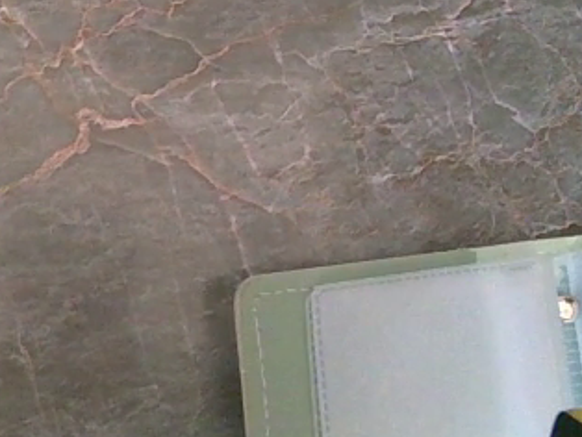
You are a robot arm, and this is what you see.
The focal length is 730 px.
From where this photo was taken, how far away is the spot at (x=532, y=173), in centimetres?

About 18.3 centimeters

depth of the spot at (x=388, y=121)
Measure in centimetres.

About 17.2 centimeters

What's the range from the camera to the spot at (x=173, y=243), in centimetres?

About 15.5 centimeters

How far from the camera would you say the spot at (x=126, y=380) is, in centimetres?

About 15.1 centimeters

